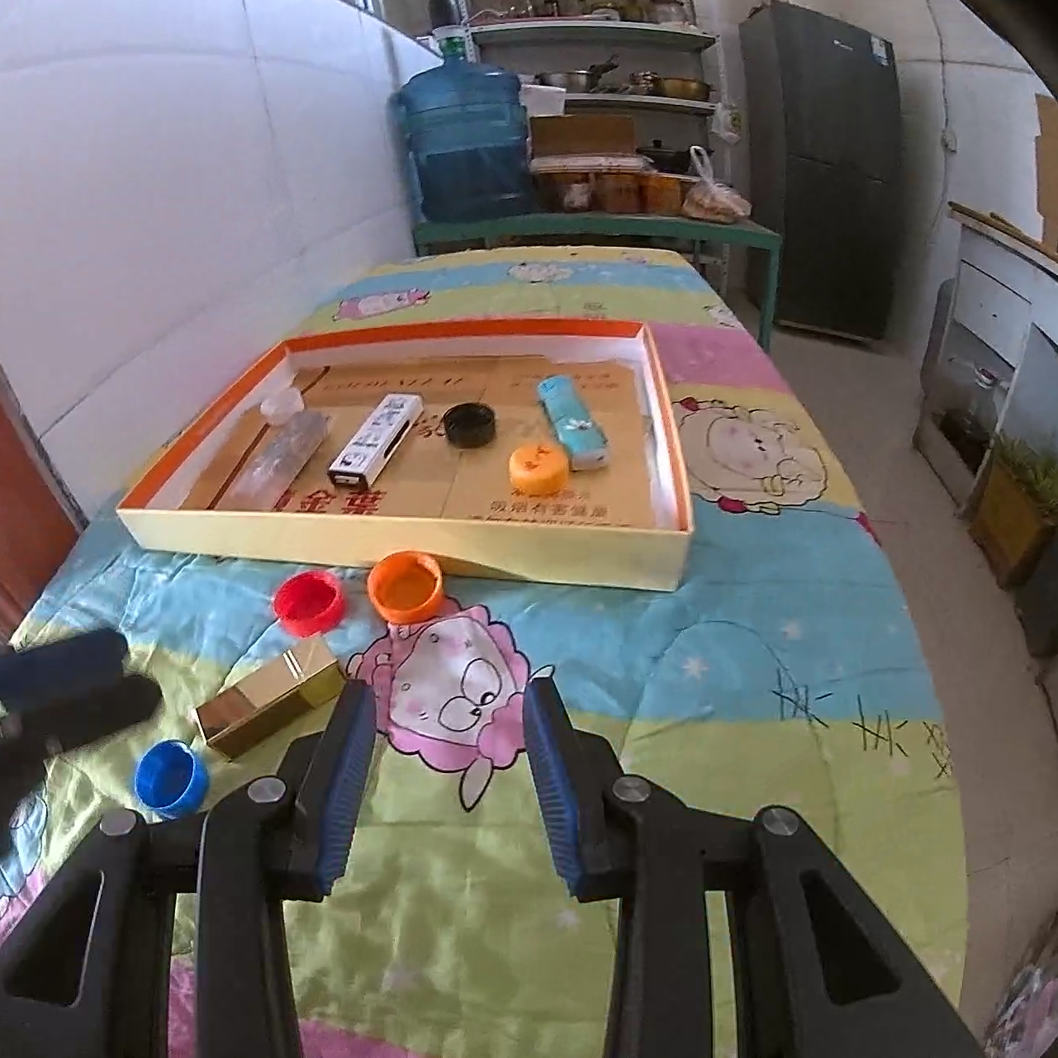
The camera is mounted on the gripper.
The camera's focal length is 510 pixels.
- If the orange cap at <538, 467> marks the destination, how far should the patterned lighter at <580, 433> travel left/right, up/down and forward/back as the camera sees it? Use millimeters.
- left by 26 mm; down by 22 mm; back by 15 mm
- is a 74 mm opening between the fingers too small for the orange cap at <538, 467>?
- nope
